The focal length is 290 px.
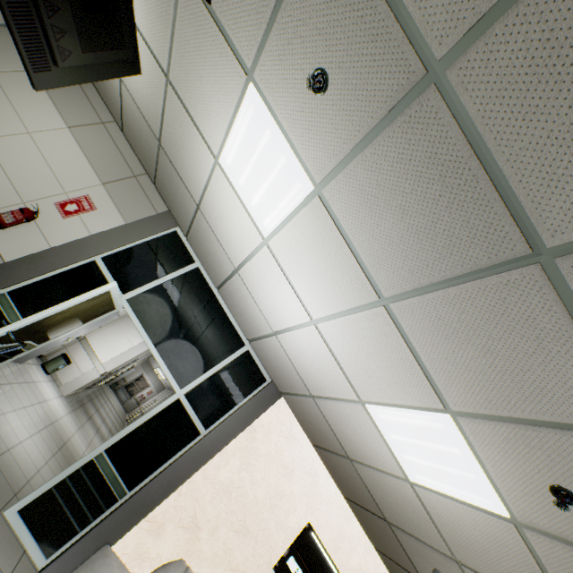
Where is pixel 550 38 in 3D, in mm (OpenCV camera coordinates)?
(967, -908, 1051)

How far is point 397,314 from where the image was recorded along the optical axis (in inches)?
85.0

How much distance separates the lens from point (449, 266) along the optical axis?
1.70 meters

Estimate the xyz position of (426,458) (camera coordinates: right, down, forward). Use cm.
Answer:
(131, 162, 269)

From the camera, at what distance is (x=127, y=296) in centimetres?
414

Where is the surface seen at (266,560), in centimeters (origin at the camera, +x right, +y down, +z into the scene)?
(-28, 384, 403)

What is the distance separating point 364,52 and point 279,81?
691 millimetres

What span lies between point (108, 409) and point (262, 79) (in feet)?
57.4

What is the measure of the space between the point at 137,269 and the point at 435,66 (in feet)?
14.0

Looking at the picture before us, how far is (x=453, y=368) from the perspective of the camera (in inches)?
79.1

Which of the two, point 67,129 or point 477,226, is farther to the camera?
point 67,129

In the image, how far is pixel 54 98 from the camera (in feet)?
14.4

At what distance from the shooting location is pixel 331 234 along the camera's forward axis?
7.51 ft

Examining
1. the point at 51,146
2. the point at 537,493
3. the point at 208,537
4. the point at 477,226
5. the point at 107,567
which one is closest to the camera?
the point at 477,226

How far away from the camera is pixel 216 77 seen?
8.07 feet

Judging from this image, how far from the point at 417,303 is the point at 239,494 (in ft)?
12.7

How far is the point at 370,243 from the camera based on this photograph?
2053 mm

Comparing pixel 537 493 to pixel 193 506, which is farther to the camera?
pixel 193 506

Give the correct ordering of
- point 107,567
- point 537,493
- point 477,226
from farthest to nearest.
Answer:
point 107,567 → point 537,493 → point 477,226

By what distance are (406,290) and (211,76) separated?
243cm

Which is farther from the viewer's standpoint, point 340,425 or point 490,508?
point 340,425

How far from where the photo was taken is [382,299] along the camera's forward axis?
2221 millimetres

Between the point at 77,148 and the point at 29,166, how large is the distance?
2.29ft
